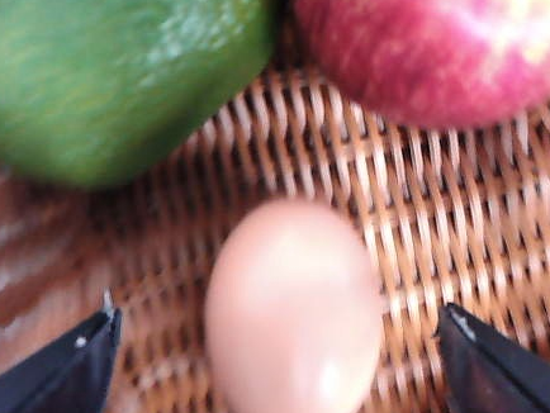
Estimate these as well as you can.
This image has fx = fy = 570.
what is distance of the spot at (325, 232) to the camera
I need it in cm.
Roughly 12.9 cm.
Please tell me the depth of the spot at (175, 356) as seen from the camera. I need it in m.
Roughly 0.166 m.
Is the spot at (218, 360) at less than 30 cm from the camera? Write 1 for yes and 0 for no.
1
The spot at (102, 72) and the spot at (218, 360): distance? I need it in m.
Roughly 0.071 m.
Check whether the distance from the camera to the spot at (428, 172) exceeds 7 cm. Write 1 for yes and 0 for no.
1
